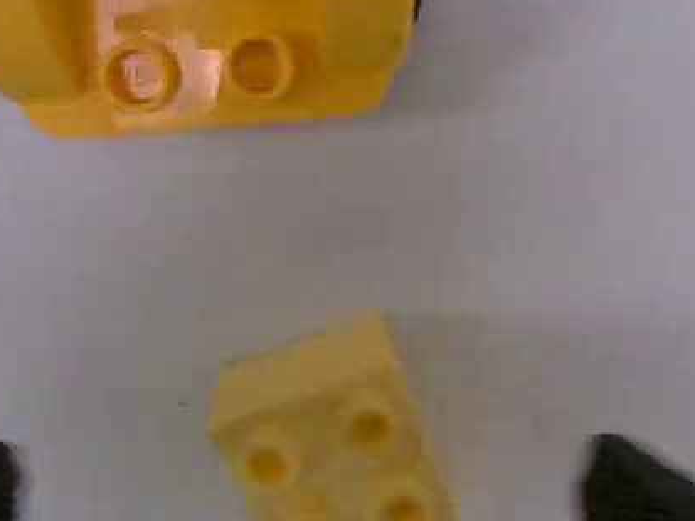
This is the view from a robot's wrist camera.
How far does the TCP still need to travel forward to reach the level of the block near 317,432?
5 millimeters
